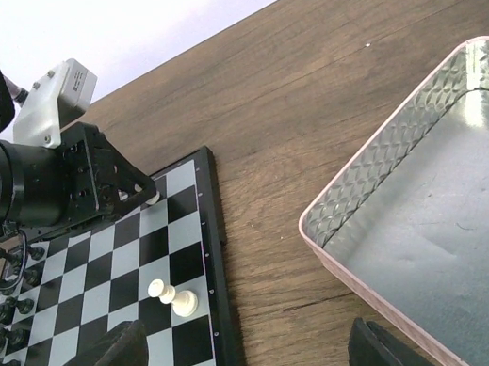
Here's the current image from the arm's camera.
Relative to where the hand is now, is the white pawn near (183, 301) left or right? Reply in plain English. left
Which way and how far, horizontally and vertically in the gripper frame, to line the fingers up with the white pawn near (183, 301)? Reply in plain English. The gripper should go 44 mm to the left and 96 mm down.
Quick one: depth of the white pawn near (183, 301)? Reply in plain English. That's 260 mm.
